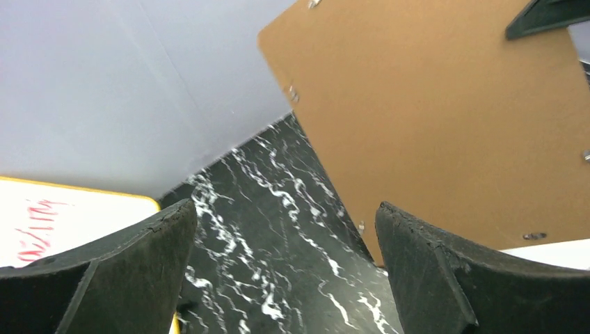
<question>The gripper needs to line up with the plain brown backing board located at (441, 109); what side-to-side move does that take (inches)?</question>
<answer>Right 7.0 inches.</answer>
<question>how far ahead of the gripper tips is the plain brown backing board along its axis
(Unit: inches)</question>
<answer>About 7.7 inches.</answer>
